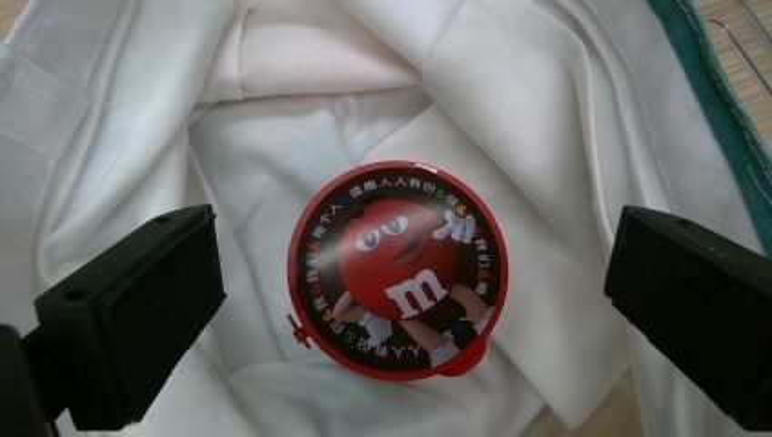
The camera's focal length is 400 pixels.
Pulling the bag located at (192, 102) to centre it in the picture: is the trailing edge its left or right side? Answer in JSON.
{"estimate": "left"}
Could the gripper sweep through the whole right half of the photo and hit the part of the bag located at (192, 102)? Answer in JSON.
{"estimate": "no"}
